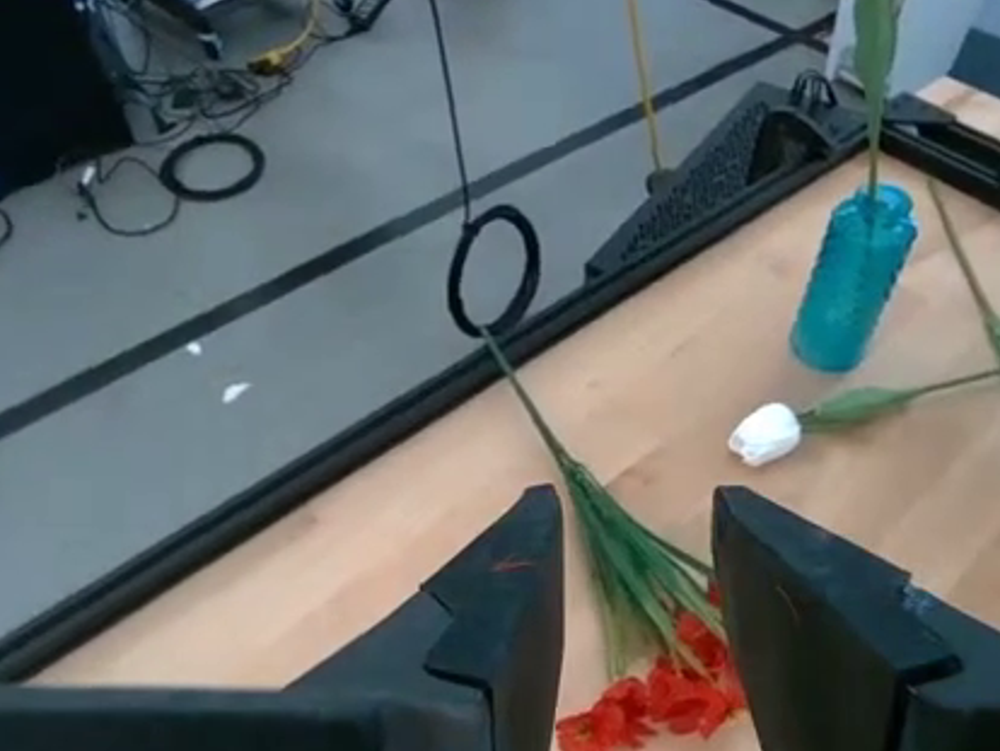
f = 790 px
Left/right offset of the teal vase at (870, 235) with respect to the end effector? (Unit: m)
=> 0.185 m to the right
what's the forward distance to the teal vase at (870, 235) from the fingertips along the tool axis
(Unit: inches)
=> 16.1 in
